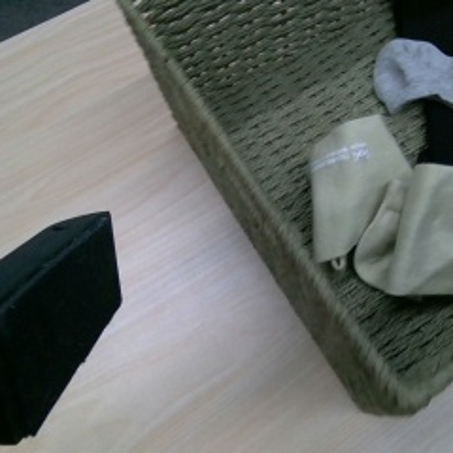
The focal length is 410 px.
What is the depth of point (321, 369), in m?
0.256
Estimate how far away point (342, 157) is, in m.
0.252
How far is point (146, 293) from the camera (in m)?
0.281
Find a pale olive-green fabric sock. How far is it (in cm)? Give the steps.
Location: (435, 240)
Edge pixels: (426, 296), (445, 167)
Apparent size = √((445 - 426)² + (296 - 167)²) = 130 px
True size ≈ 7.7 cm
Depth = focal length · true size / apparent size = 410 · 7.7 / 130 = 24.3 cm
